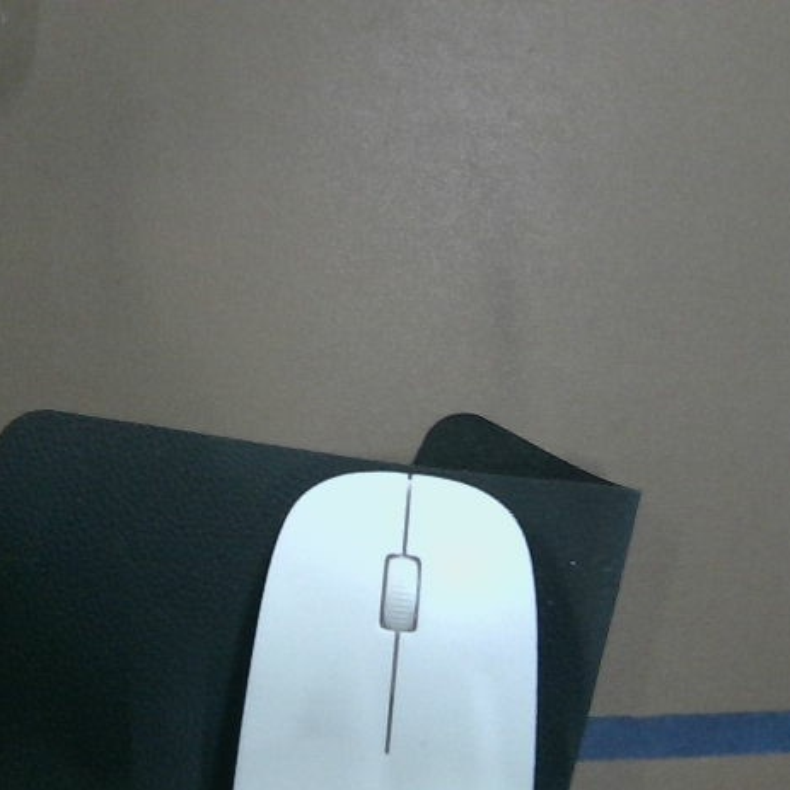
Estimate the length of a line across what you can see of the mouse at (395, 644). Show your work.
True size ~ 5.7 cm
Edges: (253, 644), (536, 644)
Apparent size = 536 - 253 = 283 px
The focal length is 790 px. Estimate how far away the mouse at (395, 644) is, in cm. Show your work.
Distance = focal length * true size / apparent size = 790 * 5.7 / 283 = 15.9 cm
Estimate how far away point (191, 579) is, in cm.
17.3
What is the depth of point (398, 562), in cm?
16.4
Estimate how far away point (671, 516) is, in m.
0.190
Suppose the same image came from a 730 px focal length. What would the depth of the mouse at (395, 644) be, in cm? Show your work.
Distance = focal length * true size / apparent size = 730 * 5.7 / 283 = 14.7 cm
